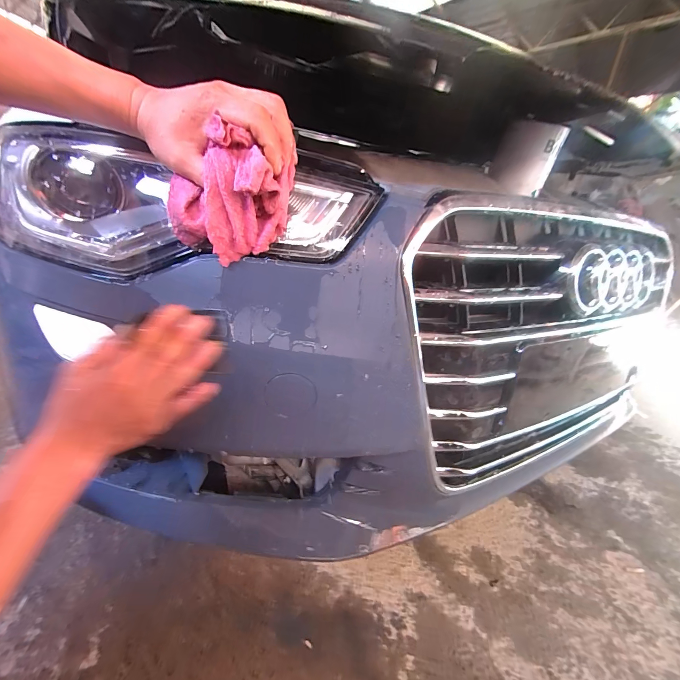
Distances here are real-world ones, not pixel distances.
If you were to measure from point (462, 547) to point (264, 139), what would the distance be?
87.8cm

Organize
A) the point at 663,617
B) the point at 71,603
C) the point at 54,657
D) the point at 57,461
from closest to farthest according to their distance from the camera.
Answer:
the point at 57,461 → the point at 54,657 → the point at 71,603 → the point at 663,617

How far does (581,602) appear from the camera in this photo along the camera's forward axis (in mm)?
647

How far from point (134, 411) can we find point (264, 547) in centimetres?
26.3

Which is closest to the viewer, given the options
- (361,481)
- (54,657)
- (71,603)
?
(361,481)

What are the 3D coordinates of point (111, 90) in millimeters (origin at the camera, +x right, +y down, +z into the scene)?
(-205, -225, 283)

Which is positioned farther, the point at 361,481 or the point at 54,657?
the point at 54,657

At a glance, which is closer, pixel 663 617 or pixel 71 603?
pixel 71 603

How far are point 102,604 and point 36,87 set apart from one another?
783 mm

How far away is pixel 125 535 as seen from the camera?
0.696 m

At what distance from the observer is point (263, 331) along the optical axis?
334 mm

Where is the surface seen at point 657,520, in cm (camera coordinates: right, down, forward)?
(87.0, 49.5, 86.3)

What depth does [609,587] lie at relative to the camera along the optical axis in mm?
680

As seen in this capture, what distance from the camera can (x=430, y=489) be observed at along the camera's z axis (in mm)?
445

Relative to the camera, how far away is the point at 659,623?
0.625 metres

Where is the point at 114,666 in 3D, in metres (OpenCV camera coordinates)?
(-0.360, 0.521, 0.502)

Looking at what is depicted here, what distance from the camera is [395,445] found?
0.398m

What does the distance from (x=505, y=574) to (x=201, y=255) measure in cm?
85.9

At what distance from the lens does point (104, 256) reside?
0.353 m

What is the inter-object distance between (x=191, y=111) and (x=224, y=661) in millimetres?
771

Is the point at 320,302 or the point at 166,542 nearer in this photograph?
the point at 320,302

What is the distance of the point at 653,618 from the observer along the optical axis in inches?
24.86

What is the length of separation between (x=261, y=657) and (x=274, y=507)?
0.300 m
